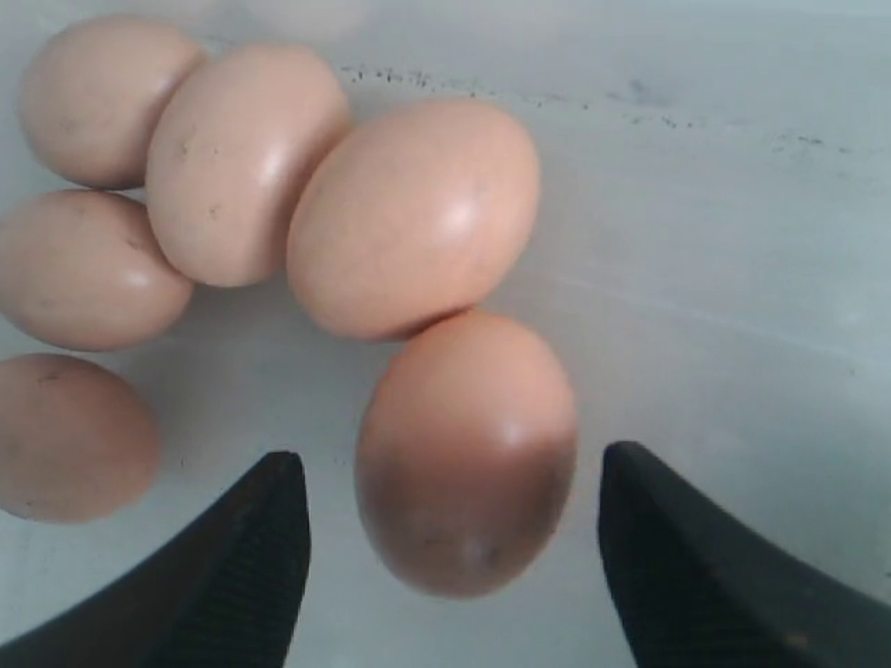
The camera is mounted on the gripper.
- How big is the sideways gap from the hand to the brown egg seen at (465, 458), and which way (millimetres)? No need to be exact. Don't use digits.
- Two millimetres to the right
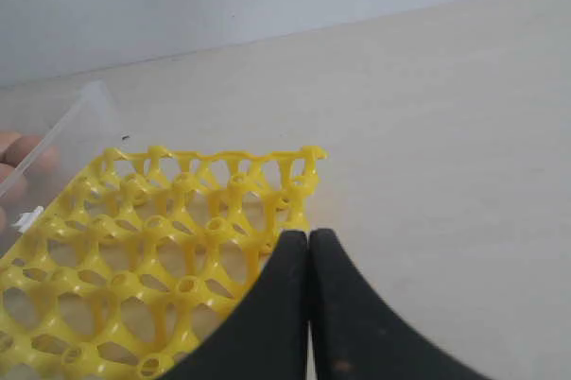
- How big is the sideways gap from the hand to the brown egg seen at (47, 160), and which way (millimetres)? No need to be exact. Don't use digits.
- Two hundred thirteen millimetres to the left
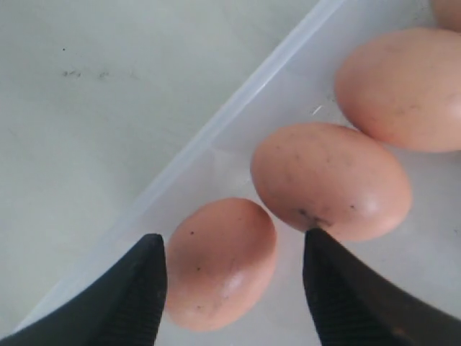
- How big is the sideways gap from the hand to the brown egg seen at (221, 254), and which way (millimetres)? No need to be exact. Don't use digits.
- Four millimetres to the left
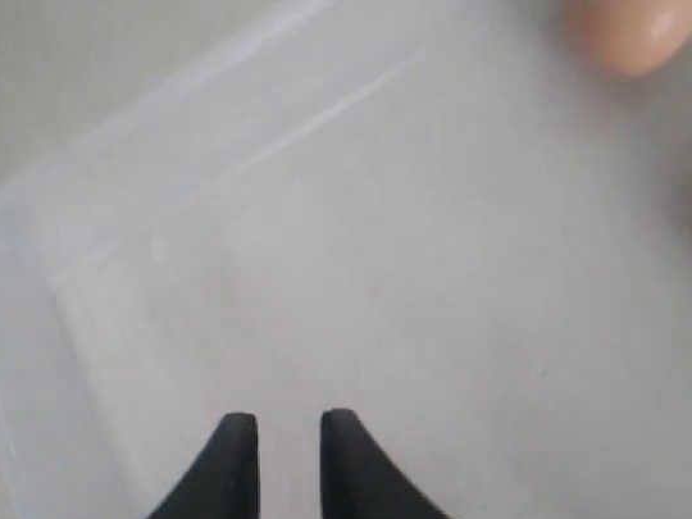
- How big is the sideways gap from the hand to the brown egg, and which way (millimetres)? No need to be exact. Don't use digits.
- One hundred sixteen millimetres to the right
